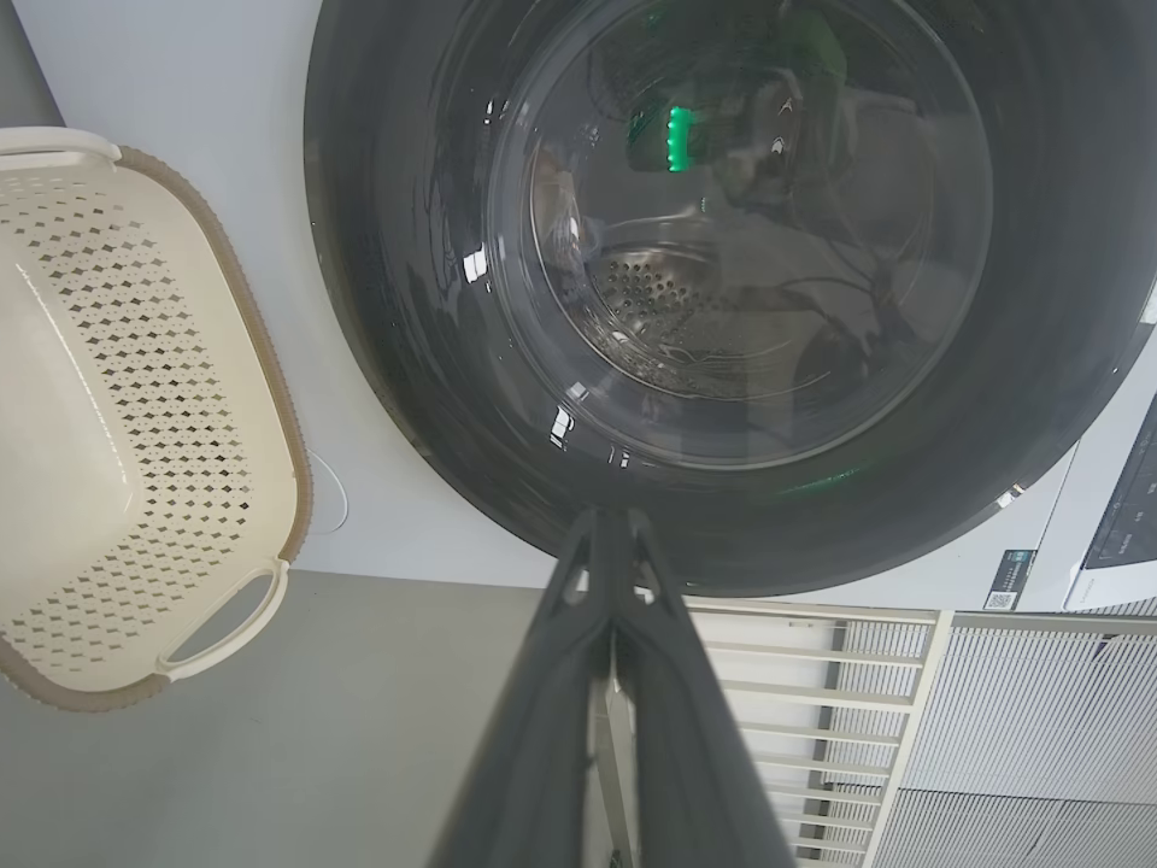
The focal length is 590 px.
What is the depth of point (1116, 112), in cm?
25.0
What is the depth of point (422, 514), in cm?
49.7
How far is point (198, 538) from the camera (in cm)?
43.0
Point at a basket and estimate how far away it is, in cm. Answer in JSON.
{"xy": [83, 496], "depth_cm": 41.4}
